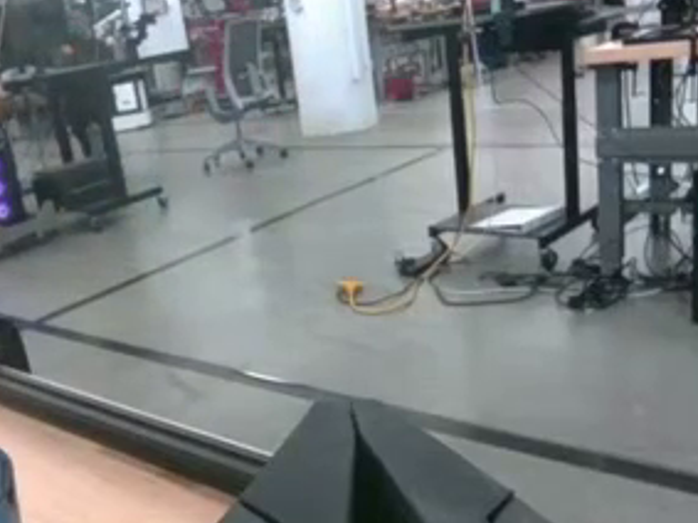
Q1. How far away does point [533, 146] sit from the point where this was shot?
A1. Depth: 4.69 m.

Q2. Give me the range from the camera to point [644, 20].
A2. The depth is 3.07 m.

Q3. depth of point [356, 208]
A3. Close to 4.44 m.

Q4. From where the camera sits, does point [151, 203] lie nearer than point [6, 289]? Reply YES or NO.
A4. NO

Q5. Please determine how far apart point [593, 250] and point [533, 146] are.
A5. It's about 1.59 m.

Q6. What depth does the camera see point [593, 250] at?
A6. Around 3.21 m.

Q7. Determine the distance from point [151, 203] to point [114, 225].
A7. It's about 0.40 m.

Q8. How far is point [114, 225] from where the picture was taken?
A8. Estimated at 4.79 m.

